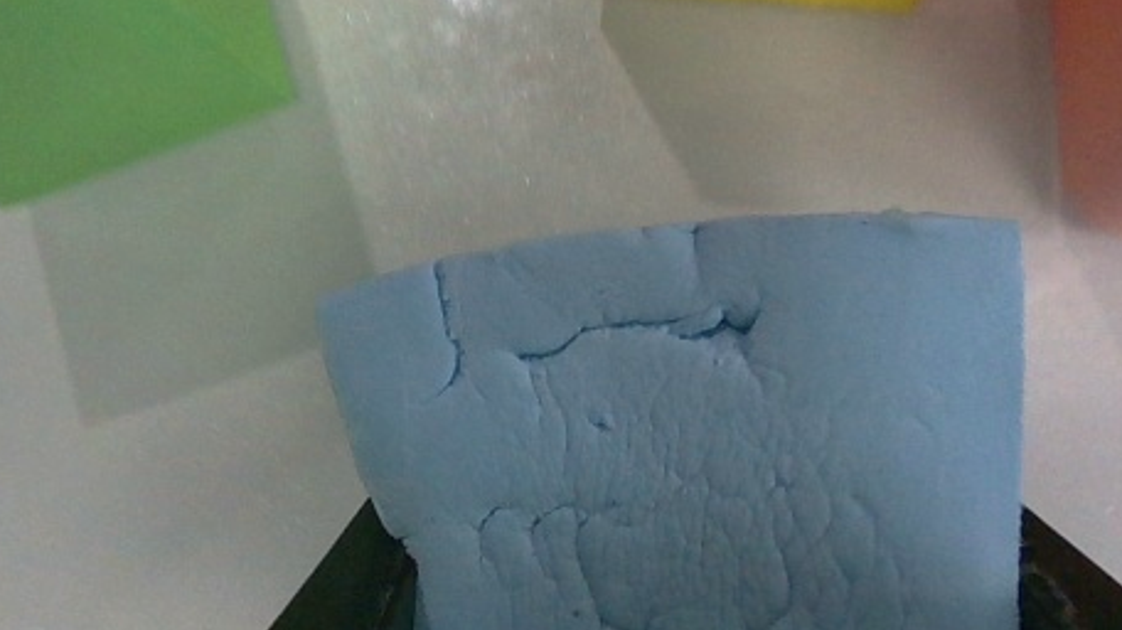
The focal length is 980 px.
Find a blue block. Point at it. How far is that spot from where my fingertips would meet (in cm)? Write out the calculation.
Where the fingertips would meet: at (629, 453), depth ≈ 10.0 cm
Blue block: at (700, 545), depth ≈ 7.7 cm
Forward = object depth − fingertip depth = 7.7 − 10.0 = -2.3 cm
Right of the fingertips ≈ 0.4 cm
Down from the fingertips ≈ 0.2 cm
Total distance = √(forward² + right² + down²) = √((-2.3)² + 0.4² + 0.2²) = 2.3 cm
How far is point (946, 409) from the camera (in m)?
0.076
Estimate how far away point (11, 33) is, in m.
0.135
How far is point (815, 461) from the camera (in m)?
0.076
